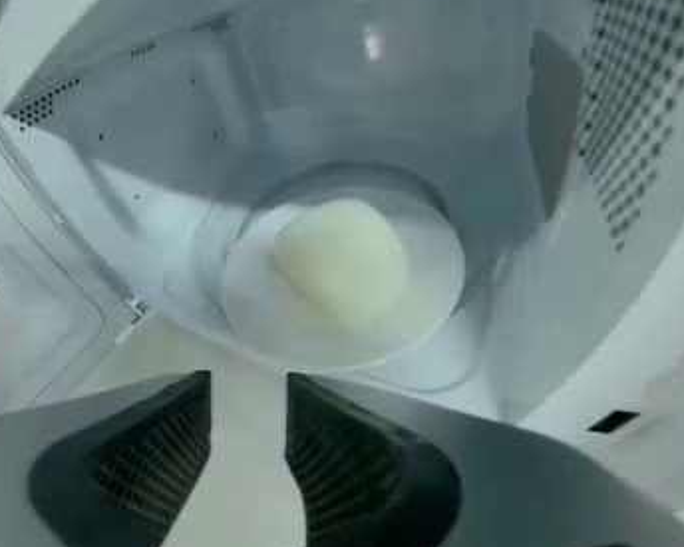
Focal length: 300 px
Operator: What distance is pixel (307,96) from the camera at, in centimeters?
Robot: 30.0
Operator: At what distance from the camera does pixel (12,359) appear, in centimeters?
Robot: 14.5
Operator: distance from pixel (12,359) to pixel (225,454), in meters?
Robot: 0.182
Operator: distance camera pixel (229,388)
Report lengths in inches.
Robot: 8.7
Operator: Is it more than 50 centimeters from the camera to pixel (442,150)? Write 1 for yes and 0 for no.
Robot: 0
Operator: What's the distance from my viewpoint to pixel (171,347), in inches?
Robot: 9.8
